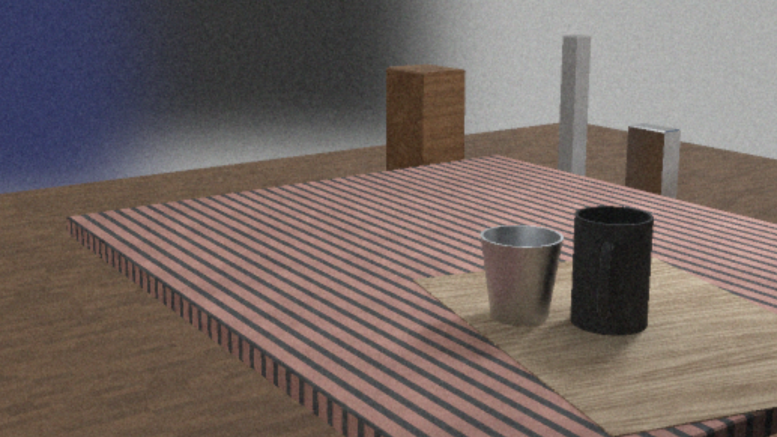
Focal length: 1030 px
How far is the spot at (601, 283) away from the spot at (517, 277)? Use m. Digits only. 0.090
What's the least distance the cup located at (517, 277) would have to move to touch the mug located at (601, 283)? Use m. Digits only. 0.010
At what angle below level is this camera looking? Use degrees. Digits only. 15
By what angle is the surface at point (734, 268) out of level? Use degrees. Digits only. 0
